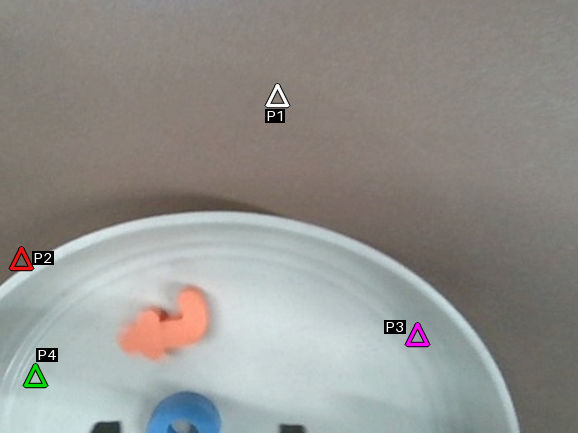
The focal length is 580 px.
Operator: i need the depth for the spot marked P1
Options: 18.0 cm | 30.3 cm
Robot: 18.0 cm
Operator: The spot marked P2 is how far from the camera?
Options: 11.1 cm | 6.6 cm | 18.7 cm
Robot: 18.7 cm
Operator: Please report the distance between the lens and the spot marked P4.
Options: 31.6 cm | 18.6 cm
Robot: 18.6 cm
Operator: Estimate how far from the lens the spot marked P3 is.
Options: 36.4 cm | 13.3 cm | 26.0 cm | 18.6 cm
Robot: 18.6 cm
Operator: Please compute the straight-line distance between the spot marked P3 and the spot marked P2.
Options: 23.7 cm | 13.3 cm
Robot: 13.3 cm
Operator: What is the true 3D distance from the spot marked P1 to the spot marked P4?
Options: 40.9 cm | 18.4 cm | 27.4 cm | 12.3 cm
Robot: 12.3 cm
